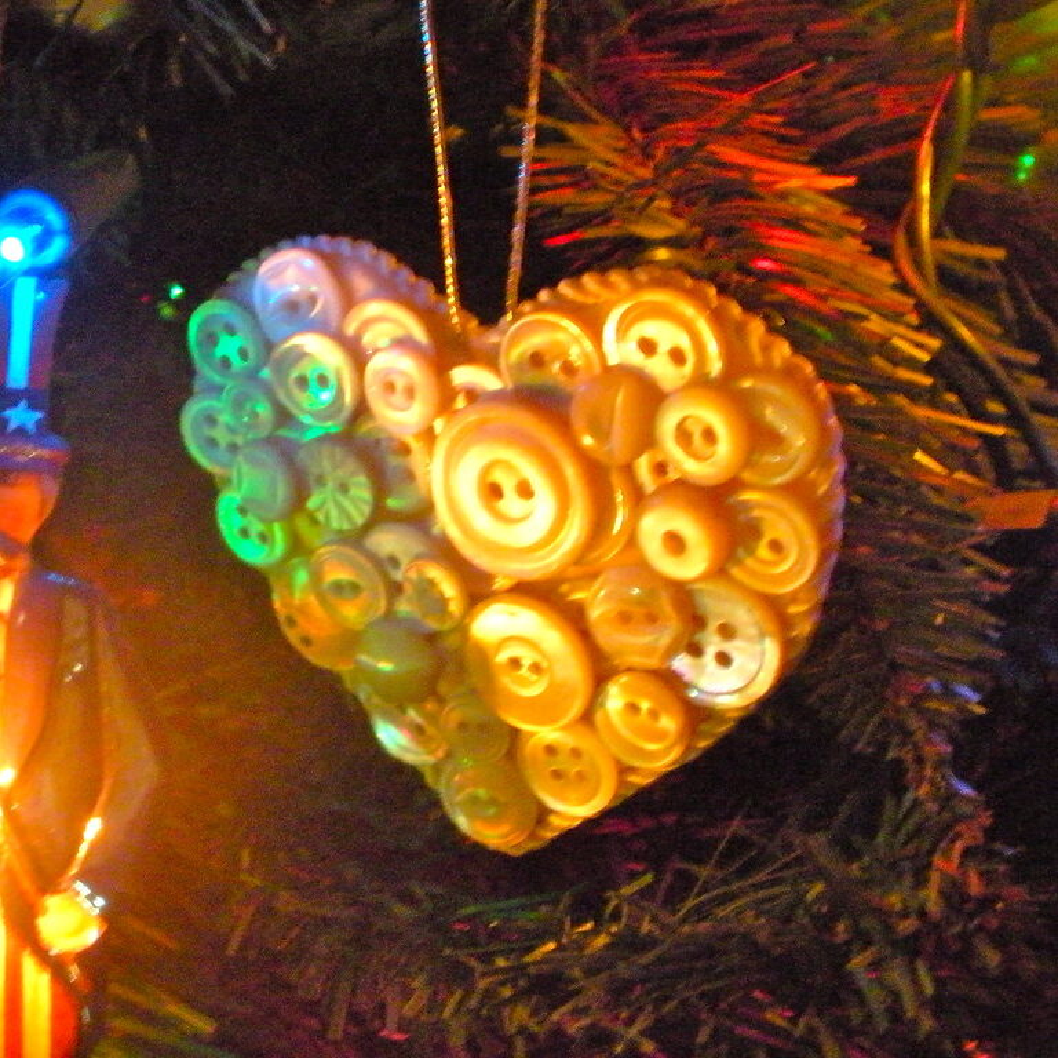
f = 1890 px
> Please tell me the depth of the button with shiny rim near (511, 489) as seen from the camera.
around 8.7 inches
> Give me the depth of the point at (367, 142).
around 10.0 inches
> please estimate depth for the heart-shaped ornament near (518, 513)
around 8.7 inches
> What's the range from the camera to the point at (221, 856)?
around 9.7 inches
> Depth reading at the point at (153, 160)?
around 9.7 inches
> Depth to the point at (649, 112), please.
around 8.9 inches
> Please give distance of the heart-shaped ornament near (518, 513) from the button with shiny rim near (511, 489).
around 0.1 inches
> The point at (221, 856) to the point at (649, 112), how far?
around 4.3 inches
